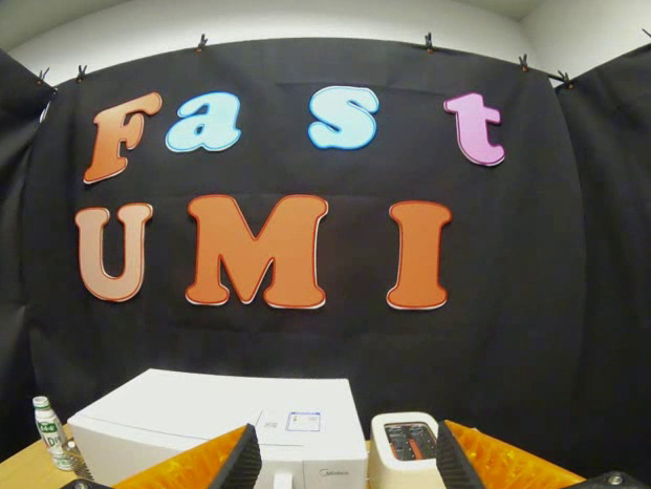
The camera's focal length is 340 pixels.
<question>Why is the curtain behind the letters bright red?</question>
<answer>It isn't red; it's black.</answer>
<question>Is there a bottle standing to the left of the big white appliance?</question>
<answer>Yes, a bottle stands on the left side.</answer>
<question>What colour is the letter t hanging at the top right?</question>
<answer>Pinkish purple.</answer>
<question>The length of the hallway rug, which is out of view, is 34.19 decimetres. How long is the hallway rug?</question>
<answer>34.19 decimetres.</answer>
<question>How far off is the point at <235, 245> from whoever took this picture? Use millimetres. Answer in a sentence.</question>
<answer>Along the camera's viewing axis, the point at <235, 245> is 818 mm out.</answer>
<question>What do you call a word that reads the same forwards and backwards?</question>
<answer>A palindrome.</answer>
